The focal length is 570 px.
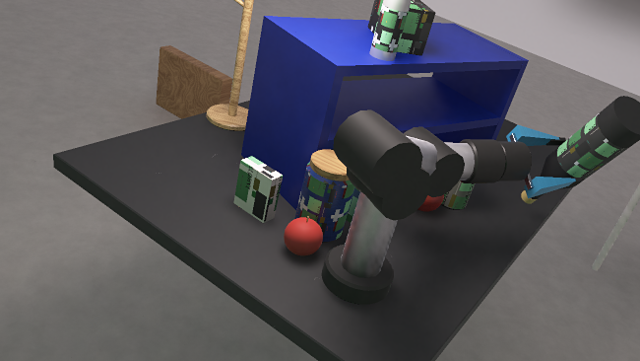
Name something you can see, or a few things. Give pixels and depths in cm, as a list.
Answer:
- box (257,188): 94.8 cm
- bottle (598,141): 92.9 cm
- jar (326,193): 89.8 cm

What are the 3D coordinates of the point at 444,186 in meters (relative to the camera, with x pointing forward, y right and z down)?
(0.915, 0.202, 0.010)

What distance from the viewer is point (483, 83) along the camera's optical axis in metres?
1.245

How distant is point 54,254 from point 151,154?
79.1cm

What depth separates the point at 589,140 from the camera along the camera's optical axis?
0.943 m

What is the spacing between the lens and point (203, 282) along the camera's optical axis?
1702 mm

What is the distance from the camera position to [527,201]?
1141 millimetres

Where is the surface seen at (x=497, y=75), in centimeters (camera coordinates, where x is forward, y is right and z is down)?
(121.4, 38.4, -22.6)

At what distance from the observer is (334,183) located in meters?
0.890

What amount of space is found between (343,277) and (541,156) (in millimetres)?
878

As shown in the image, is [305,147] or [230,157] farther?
[230,157]

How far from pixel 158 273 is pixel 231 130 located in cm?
66.7

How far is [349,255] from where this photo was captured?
83.4cm

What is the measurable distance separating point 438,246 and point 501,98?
1.306 feet

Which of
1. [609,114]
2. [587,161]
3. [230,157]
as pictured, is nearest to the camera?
[609,114]

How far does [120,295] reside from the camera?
5.229 ft

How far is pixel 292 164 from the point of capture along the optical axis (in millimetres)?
1004
